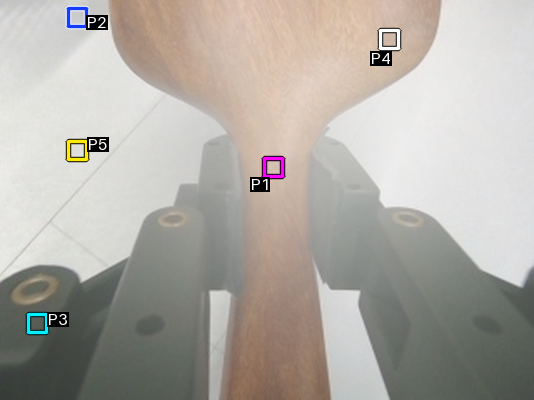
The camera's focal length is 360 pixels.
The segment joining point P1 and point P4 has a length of four centimetres.
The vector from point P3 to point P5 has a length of fourteen centimetres.
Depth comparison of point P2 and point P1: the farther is point P2.
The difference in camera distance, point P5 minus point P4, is eight centimetres.
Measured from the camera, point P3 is five centimetres away.
